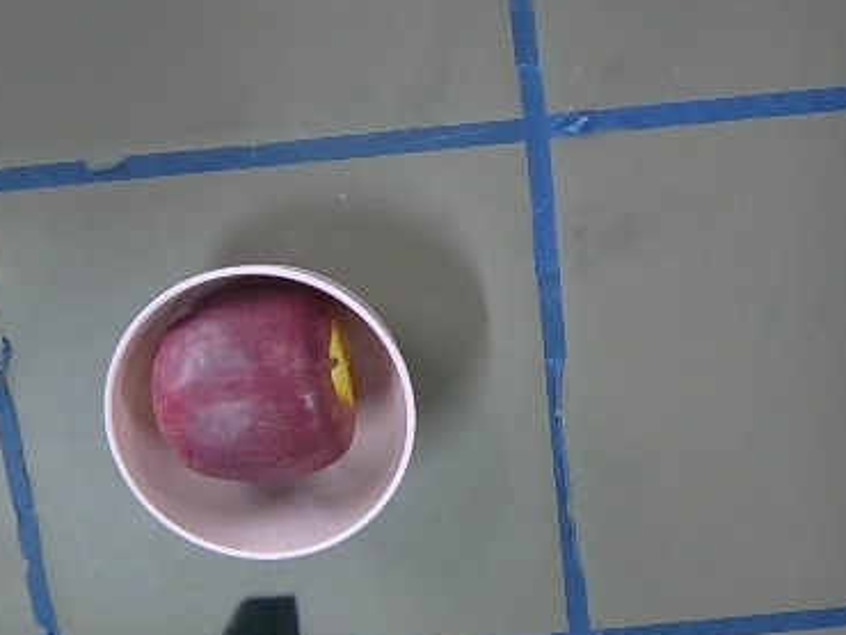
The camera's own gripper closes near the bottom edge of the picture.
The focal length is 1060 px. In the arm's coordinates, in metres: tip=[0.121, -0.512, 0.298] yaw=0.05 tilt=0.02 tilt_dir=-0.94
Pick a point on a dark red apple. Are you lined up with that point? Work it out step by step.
Dark red apple: pixel (250, 368)
Where the gripper would land: (562, 283)
Gap right in the picture ~ -0.117 m
Gap up in the picture ~ -0.017 m
Picture right, in the arm's axes = (cos(yaw), sin(yaw)) = (cos(0.05), sin(0.05)) = (0.999, 0.050)
Picture up, in the arm's axes = (-sin(yaw), cos(yaw)) = (-0.050, 0.999)
Move = gap right * picture right + gap up * picture up = -0.117 * (0.999, 0.050) + (-0.017) * (-0.050, 0.999) = (-0.116, -0.023) m
Target = tip + move = (0.121, -0.512) + (-0.116, -0.023) = (0.005, -0.535) m
Distance to move = sqrt((-0.116)**2 + (-0.023)**2) = 0.118 m
Lined up (within 0.02 m)? 0.118 >= 0.02, so no
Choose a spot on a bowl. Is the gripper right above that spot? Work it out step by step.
Bowl: pixel (296, 517)
Where the gripper would land: (562, 283)
Gap right in the picture ~ -0.113 m
Gap up in the picture ~ -0.090 m
Picture right, in the arm's axes = (cos(yaw), sin(yaw)) = (cos(0.05), sin(0.05)) = (0.999, 0.050)
Picture up, in the arm's axes = (-sin(yaw), cos(yaw)) = (-0.050, 0.999)
Move = gap right * picture right + gap up * picture up = -0.113 * (0.999, 0.050) + (-0.090) * (-0.050, 0.999) = (-0.108, -0.096) m
Target = tip + move = (0.121, -0.512) + (-0.108, -0.096) = (0.013, -0.608) m
Distance to move = sqrt((-0.108)**2 + (-0.096)**2) = 0.144 m
Lined up (within 0.02 m)? 0.144 >= 0.02, so no
